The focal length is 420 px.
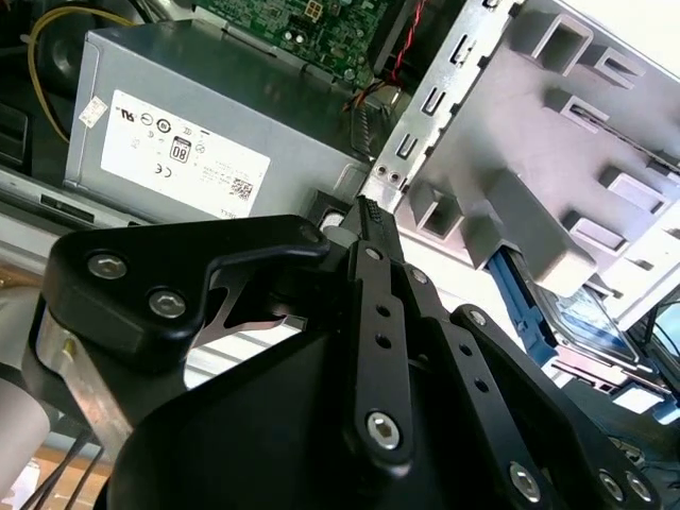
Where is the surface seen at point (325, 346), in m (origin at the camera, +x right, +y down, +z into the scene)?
(-0.003, 0.019, 0.087)

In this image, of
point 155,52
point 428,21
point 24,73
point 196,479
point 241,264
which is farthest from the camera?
point 24,73

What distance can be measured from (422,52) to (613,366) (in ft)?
0.78

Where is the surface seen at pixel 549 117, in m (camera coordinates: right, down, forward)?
(0.171, -0.109, 0.338)

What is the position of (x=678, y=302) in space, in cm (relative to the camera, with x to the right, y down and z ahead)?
(102.1, 15.0, 125.0)

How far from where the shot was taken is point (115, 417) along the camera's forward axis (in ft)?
0.22

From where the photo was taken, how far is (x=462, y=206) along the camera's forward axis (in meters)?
0.38

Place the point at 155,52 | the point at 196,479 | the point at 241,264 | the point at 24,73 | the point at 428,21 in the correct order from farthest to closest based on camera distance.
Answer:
the point at 24,73 → the point at 155,52 → the point at 428,21 → the point at 241,264 → the point at 196,479

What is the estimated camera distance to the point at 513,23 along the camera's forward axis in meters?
0.31

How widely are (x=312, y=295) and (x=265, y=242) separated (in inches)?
0.80

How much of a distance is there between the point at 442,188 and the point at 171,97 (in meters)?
0.25

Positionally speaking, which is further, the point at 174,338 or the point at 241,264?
the point at 241,264

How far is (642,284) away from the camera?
0.42 m

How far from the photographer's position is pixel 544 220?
0.921 feet

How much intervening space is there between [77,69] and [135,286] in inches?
13.34

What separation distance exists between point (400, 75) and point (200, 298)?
14.9cm

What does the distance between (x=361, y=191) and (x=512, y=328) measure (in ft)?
1.10

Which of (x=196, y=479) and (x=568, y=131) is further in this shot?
(x=568, y=131)

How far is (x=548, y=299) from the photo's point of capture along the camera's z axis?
12.17 inches

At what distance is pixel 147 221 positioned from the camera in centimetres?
22.1

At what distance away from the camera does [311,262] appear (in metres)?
0.11

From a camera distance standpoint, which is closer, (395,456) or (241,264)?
(395,456)

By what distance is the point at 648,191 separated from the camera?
0.35 metres
